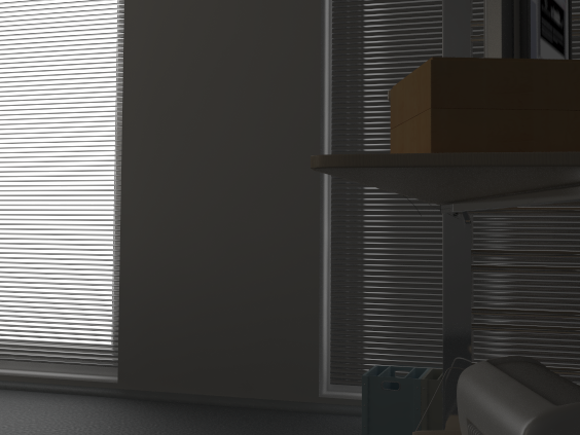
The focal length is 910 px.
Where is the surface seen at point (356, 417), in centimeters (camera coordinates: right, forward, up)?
(23, 324, -70)

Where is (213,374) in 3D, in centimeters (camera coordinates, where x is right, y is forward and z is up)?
(-29, 343, -59)

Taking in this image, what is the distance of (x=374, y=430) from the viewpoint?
291cm

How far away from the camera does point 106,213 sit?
377 cm

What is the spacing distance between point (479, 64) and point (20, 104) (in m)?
3.02

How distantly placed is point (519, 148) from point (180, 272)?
8.27 ft

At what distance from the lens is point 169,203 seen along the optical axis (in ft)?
11.5

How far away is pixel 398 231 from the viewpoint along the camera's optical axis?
10.9 ft

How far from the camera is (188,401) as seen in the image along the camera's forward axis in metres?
3.43

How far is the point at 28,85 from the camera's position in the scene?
3.73 metres

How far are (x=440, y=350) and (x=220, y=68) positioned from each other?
1316mm

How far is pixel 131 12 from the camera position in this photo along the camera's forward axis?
3.55 m

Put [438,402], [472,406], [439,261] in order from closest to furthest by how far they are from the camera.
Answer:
[472,406] → [438,402] → [439,261]

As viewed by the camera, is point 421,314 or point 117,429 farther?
point 421,314

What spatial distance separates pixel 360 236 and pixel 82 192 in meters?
1.22

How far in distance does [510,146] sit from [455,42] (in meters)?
1.37

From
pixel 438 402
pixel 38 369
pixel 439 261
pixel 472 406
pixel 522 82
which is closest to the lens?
pixel 522 82

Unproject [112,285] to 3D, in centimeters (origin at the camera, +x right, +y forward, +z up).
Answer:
(-71, 362, -27)

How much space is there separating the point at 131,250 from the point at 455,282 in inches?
61.7

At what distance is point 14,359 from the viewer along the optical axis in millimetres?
3734

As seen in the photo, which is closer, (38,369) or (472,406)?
(472,406)

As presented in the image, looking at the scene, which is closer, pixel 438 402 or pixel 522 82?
pixel 522 82

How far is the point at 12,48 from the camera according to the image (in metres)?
3.76
